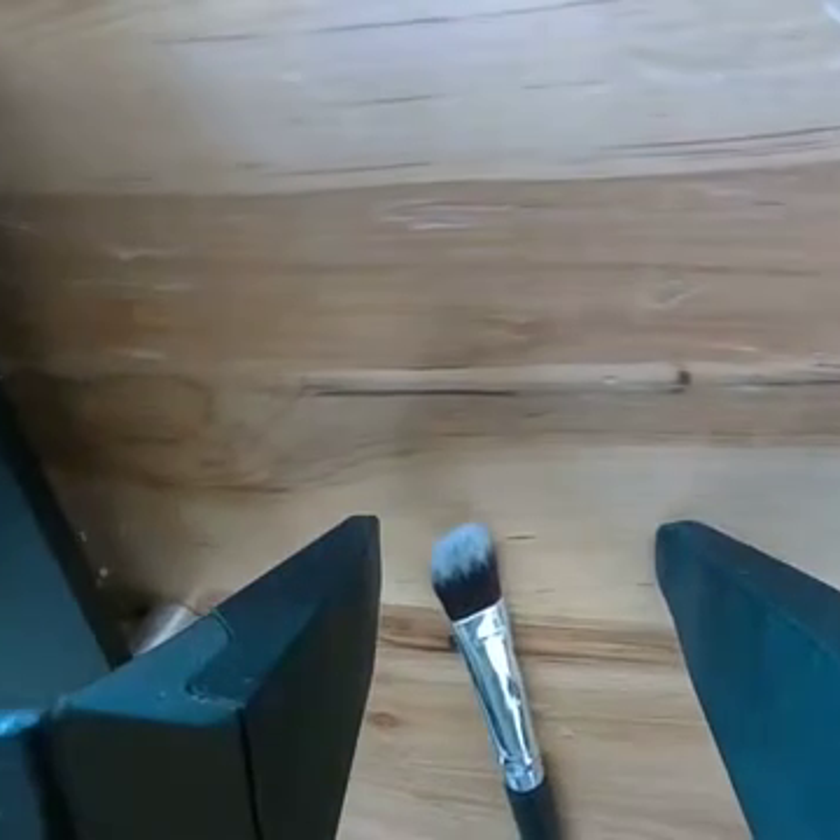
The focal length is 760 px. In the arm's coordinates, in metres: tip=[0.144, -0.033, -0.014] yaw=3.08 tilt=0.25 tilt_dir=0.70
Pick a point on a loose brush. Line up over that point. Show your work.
Loose brush: pixel (493, 677)
Where the gripper would land: (545, 560)
Gap right in the image ≈ -0.007 m
Gap up in the image ≈ -0.021 m
Image right, in the arm's axes = (cos(yaw), sin(yaw)) = (cos(3.08), sin(3.08)) = (-0.998, 0.062)
Image up, in the arm's axes = (-sin(yaw), cos(yaw)) = (-0.062, -0.998)
Move = gap right × image right + gap up × image up = -0.007 × (-0.998, 0.062) + (-0.021) × (-0.062, -0.998) = (0.008, 0.021) m
Goal = tip + move = (0.144, -0.033) + (0.008, 0.021) = (0.152, -0.012) m
Distance to move = √(0.008² + 0.021²) = 0.022 m
Lined up to begin with (within 0.02 m)? 0.022 ≥ 0.02, so no
